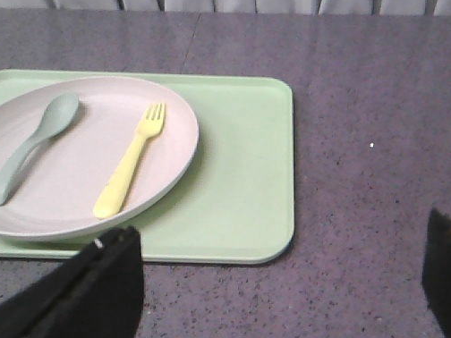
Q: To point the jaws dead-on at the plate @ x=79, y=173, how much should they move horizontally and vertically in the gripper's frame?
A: Go 188 millimeters to the left and 110 millimeters down.
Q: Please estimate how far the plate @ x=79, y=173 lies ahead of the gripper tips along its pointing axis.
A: It's 283 millimeters.
